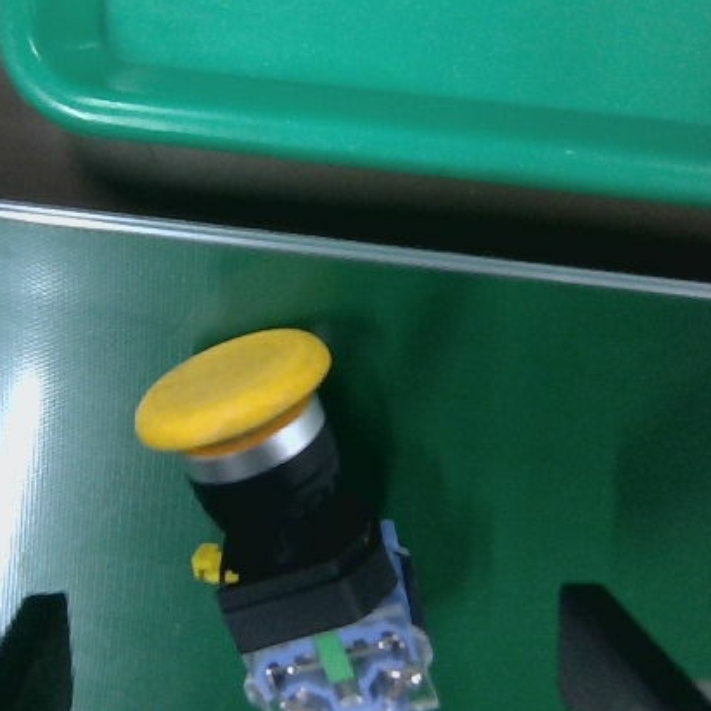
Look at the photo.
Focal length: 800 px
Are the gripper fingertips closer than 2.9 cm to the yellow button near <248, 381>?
no

